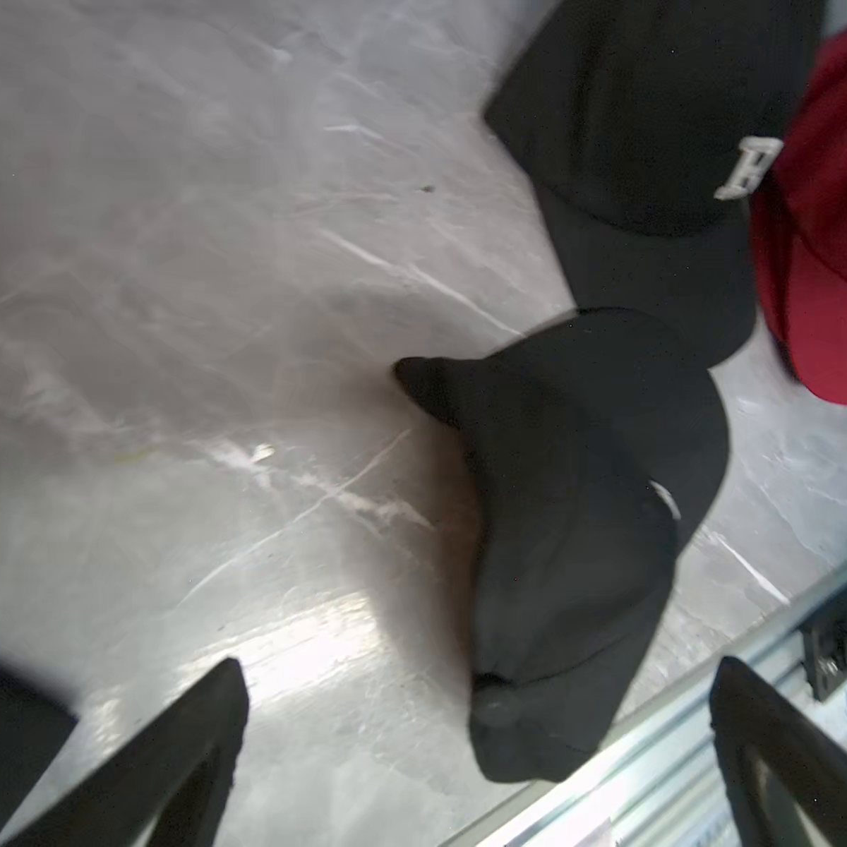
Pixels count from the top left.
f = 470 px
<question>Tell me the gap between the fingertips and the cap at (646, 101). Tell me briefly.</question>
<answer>Around 24.0cm to the cap at (646, 101).</answer>
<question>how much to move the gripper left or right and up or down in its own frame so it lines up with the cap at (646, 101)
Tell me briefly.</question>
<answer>Move the gripper 7.7cm to the right and 11.1cm up.</answer>
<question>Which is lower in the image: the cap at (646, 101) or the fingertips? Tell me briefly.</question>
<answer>The fingertips are lower in the image.</answer>
